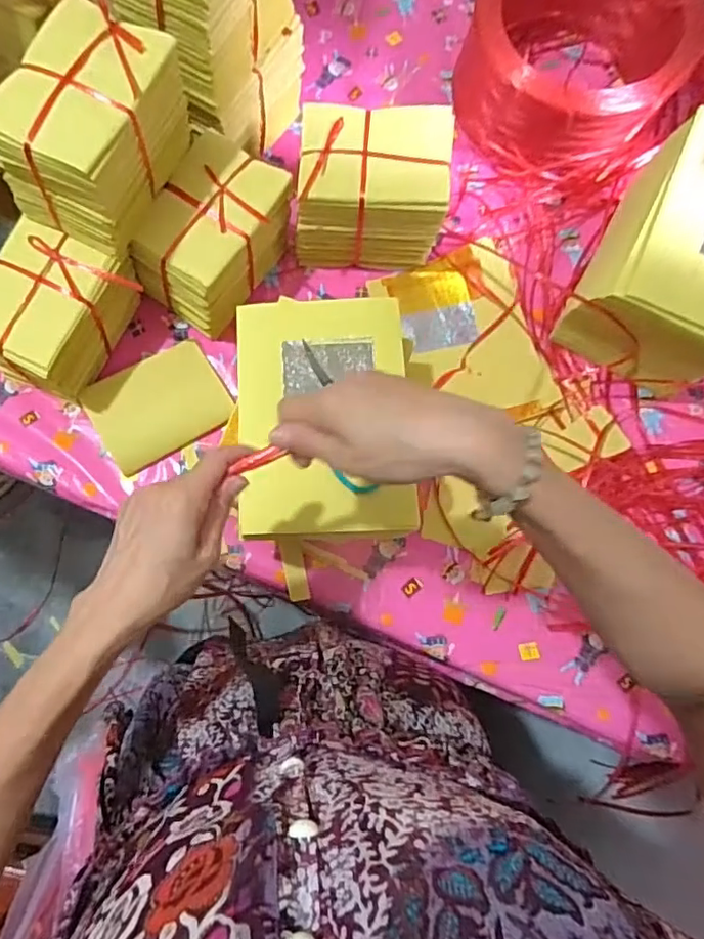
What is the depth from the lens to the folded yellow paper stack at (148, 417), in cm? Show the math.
Opposite edges: (101, 443), (220, 377)
True span across the line of sight ~ 16.6 cm
Apparent span = sqrt((220 - 101)**2 + (443 - 377)**2) = 136 px
Focal length ~ 580 px
Depth = focal length * true span / apparent span = 580 * 16.6 / 136 = 70.8 cm
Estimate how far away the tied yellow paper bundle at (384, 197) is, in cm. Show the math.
Opposite edges: (373, 108), (373, 271)
True span across the line of sight ~ 19.5 cm
Apparent span = 271 - 108 = 163 px
Depth = focal length * true span / apparent span = 580 * 19.5 / 163 = 69.4 cm
